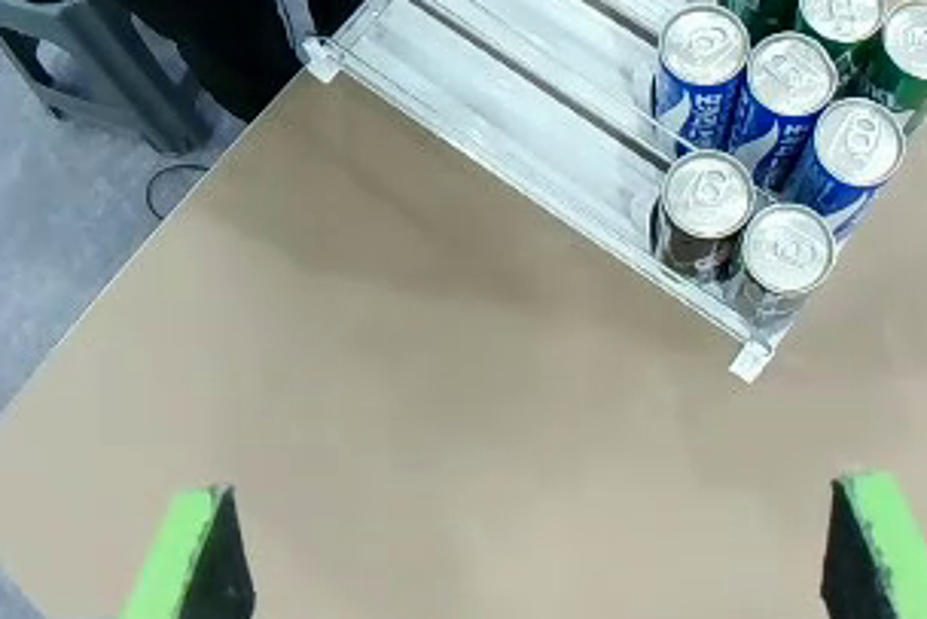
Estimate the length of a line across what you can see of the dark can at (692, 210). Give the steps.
Physical size ≈ 4.7 cm
Opposite edges: (661, 200), (742, 227)
Apparent size = √((742 - 661)² + (227 - 200)²) = 85 px
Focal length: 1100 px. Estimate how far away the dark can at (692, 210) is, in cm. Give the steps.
Distance = focal length × physical size / apparent size = 1100 × 4.7 / 85 = 60.8 cm
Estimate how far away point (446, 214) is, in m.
0.736
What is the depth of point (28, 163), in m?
1.731
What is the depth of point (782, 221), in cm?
59.4
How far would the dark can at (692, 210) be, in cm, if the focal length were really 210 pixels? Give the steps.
Distance = focal length × physical size / apparent size = 210 × 4.7 / 85 = 11.6 cm
